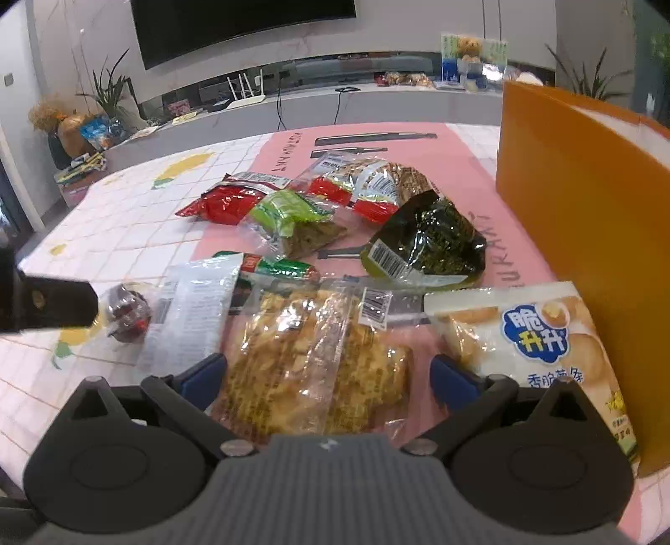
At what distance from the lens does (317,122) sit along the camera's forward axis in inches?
52.31

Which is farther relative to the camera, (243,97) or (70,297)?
(243,97)

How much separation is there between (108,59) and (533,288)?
2.275 meters

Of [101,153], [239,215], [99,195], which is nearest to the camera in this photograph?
[239,215]

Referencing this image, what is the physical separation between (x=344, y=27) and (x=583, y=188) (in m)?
1.596

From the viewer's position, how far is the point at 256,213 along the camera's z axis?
0.720 feet

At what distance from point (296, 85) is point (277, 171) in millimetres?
1420

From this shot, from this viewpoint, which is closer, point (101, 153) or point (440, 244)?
point (440, 244)

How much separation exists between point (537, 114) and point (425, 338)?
0.618 feet

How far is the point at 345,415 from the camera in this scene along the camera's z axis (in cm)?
11.5

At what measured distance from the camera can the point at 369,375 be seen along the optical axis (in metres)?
0.127

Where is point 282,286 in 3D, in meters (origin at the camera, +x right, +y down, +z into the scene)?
(-0.027, 0.002, 0.179)

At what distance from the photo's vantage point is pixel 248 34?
1.205 meters

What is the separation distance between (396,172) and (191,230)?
194 millimetres

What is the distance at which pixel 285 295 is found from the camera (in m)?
0.169

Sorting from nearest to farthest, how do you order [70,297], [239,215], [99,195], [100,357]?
1. [70,297]
2. [100,357]
3. [239,215]
4. [99,195]

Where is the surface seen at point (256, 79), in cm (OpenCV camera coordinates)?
(-38.7, -105.6, 136.4)

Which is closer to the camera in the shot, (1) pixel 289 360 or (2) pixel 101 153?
(1) pixel 289 360

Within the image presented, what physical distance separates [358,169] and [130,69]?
2015 millimetres

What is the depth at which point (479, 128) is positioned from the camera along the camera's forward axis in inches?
16.56

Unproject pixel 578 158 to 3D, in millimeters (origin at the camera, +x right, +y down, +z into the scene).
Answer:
(153, -76, 137)

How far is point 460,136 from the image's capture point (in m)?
0.391

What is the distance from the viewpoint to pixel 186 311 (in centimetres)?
17.5
